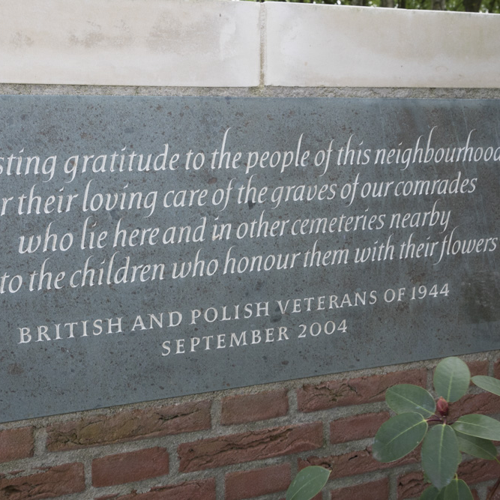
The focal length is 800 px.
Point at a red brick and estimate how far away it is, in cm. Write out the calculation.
Pixel: (129, 426)
Opposite edges: (46, 438), (210, 413)
Size in pixels = √((210 − 46)² + (438 − 413)²) = 166 px
Physical size ≈ 21.7 cm
Distance from the camera = focal length × physical size / size in pixels = 800 × 21.7 / 166 = 104.6 cm
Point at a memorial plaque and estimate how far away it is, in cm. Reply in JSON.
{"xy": [183, 243], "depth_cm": 101.1}
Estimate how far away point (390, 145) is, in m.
1.076
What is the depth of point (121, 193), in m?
0.978
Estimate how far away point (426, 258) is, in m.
1.115
